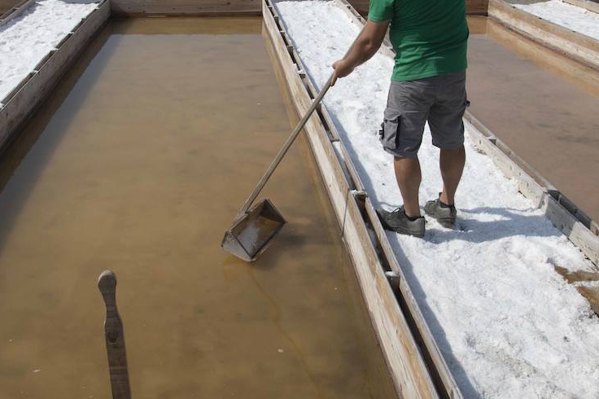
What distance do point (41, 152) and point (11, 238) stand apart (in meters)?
1.10

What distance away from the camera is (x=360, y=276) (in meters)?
3.08

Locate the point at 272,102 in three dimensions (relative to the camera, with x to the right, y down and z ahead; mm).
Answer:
(-209, -730, 5261)

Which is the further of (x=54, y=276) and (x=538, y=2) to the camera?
(x=538, y=2)

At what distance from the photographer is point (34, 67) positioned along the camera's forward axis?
5430 millimetres

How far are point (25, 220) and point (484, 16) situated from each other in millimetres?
6593

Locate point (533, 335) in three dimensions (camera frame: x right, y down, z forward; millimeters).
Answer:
(803, 470, 2572)

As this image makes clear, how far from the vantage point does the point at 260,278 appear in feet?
10.4

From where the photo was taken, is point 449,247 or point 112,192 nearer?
point 449,247

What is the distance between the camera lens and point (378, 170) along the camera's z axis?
3.81 meters

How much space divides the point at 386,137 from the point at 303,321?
2.70 feet

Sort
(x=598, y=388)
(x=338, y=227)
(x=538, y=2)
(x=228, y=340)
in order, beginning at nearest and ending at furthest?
(x=598, y=388) → (x=228, y=340) → (x=338, y=227) → (x=538, y=2)

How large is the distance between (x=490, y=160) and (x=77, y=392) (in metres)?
2.50

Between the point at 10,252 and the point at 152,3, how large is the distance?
18.2 ft

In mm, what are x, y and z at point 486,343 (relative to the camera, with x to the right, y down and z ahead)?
(634, 491, 2530)

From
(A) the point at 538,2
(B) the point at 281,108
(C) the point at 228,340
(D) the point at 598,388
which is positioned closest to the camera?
(D) the point at 598,388

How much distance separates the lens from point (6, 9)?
7.93 m

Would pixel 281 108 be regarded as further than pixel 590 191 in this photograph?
Yes

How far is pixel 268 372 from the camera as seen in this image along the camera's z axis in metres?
2.62

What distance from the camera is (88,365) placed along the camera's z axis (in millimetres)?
2574

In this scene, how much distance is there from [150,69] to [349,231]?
338cm

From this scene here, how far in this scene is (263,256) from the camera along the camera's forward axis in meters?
3.32

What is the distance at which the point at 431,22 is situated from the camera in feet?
8.86
